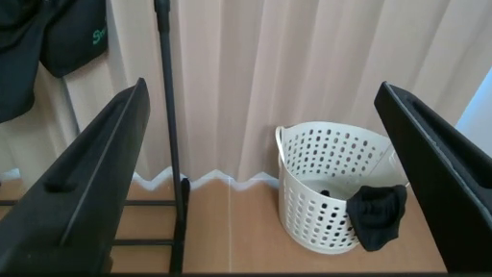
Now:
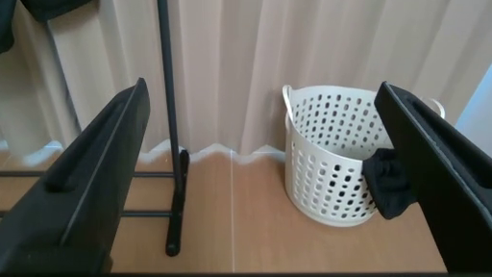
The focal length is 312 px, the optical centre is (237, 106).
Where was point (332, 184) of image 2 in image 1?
[319, 218]
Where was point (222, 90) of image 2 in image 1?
[220, 125]
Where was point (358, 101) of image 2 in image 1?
[347, 135]
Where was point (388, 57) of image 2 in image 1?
[374, 97]
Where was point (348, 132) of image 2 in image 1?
[338, 162]
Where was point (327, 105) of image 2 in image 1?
[318, 138]
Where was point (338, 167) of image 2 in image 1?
[325, 205]
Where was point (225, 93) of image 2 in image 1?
[223, 127]
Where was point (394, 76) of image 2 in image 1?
hidden
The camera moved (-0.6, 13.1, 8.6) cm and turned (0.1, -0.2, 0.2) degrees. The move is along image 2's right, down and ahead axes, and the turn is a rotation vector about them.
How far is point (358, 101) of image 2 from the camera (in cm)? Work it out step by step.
Same point in image 1: (347, 135)
Lens distortion: small
Corrected for the turn = (347, 135) rotated by (-0.1, 0.2, -0.2) degrees = (348, 135)
Shift in y = 135 - 101 = 34 px
Pixels from centre = 135 - 106 = 29 px
Depth = (focal length · move down - pixels from centre · move ahead) / shift = (312 · 13.1 - 29 · 8.6) / 34 = (4087.2 - 249.4) / 34 = 3837.8 / 34 = 112.9 cm
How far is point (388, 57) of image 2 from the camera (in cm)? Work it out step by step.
Same point in image 1: (374, 97)
Lens distortion: small
Corrected for the turn = (374, 97) rotated by (-0.1, 0.2, -0.2) degrees = (375, 97)
Shift in y = 97 - 57 = 40 px
Pixels from centre = 97 - 106 = -9 px
Depth = (focal length · move down - pixels from centre · move ahead) / shift = (312 · 13.1 - (-9) · 8.6) / 40 = (4087.2 - (-77.4)) / 40 = 4164.6 / 40 = 104.1 cm
